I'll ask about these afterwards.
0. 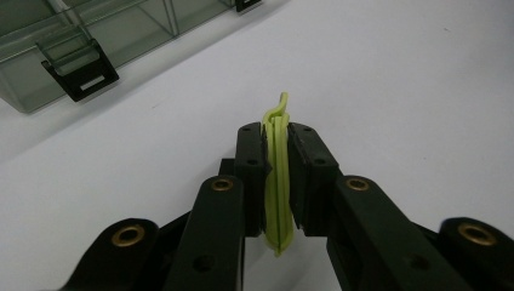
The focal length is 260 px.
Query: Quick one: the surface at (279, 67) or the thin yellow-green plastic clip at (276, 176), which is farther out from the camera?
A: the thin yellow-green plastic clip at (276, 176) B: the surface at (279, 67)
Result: B
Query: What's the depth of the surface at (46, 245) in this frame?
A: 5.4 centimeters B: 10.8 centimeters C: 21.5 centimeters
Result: B
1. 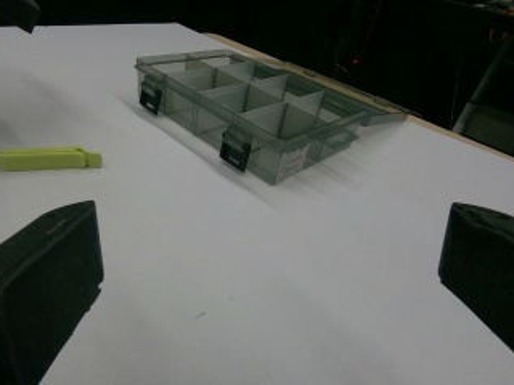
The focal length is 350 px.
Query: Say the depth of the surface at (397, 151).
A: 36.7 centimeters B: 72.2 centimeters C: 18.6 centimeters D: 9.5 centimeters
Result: A
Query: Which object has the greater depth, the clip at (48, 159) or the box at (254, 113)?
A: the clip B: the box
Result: B
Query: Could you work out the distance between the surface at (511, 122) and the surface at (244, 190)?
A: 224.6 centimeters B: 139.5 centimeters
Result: B
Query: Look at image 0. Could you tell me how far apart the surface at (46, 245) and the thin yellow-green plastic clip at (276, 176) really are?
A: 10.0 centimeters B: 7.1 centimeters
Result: A
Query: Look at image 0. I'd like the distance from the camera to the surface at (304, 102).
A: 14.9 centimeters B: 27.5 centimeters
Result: A
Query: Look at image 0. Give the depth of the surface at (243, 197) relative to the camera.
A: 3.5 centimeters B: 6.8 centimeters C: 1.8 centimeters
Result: B
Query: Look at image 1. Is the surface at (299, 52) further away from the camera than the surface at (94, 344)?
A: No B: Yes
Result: B
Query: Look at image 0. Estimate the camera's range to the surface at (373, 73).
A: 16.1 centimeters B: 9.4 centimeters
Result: A
